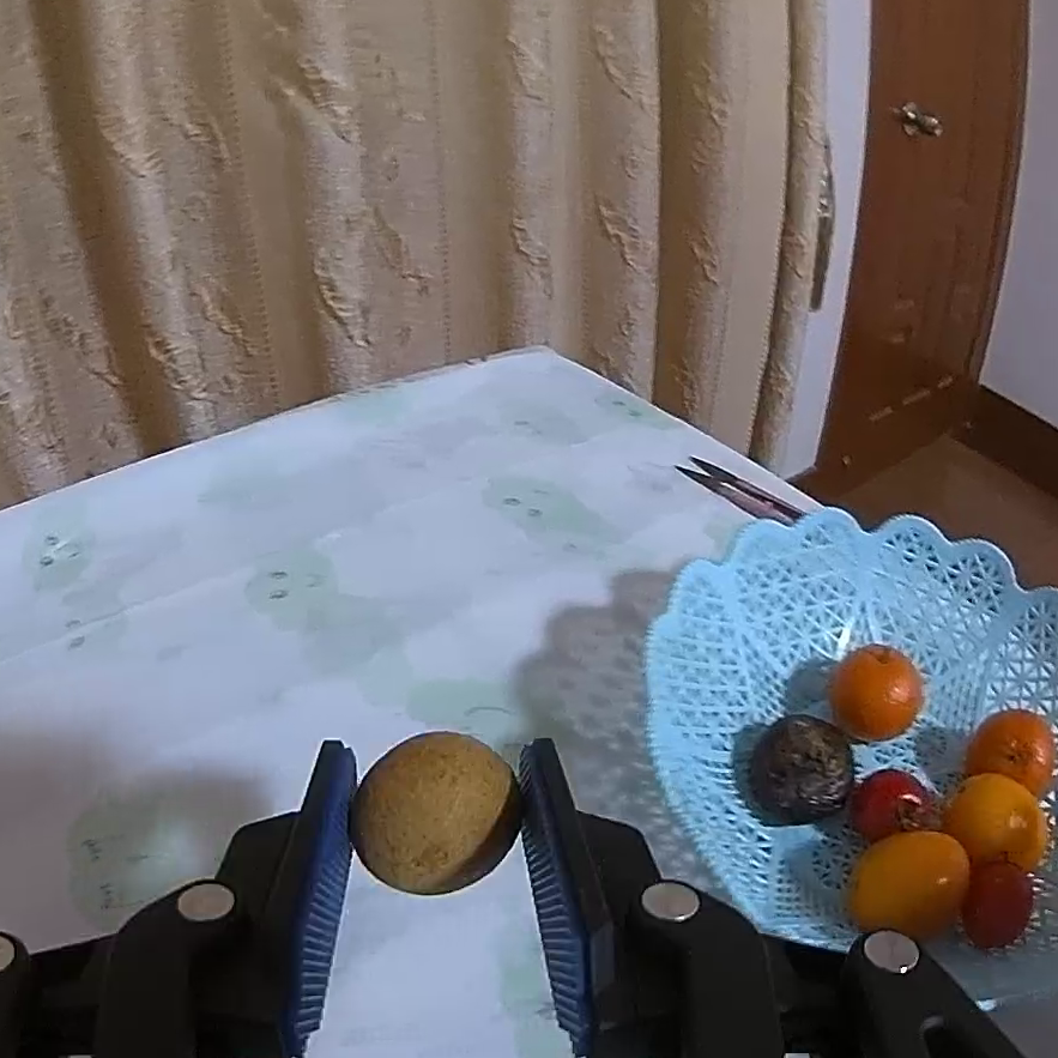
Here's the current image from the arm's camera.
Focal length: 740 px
Comparing the tan-brown round fruit at [434, 812] with the dark brown fruit at [800, 765], the longer one in reality is the dark brown fruit.
Centring the red tomato at [887, 802] horizontally in the photo means moving it to the left.
direction to move the tan-brown round fruit at [434, 812] to reach the red tomato at [887, 802], left or right: right
Vertical direction in the photo, the pale blue lattice plastic basket at [754, 629] to the red tomato at [887, 802]: down.
For the pale blue lattice plastic basket at [754, 629] to get to the tan-brown round fruit at [434, 812], it must be dragged across the image to the left.
direction to move the tan-brown round fruit at [434, 812] to reach the dark brown fruit at [800, 765], left or right: right
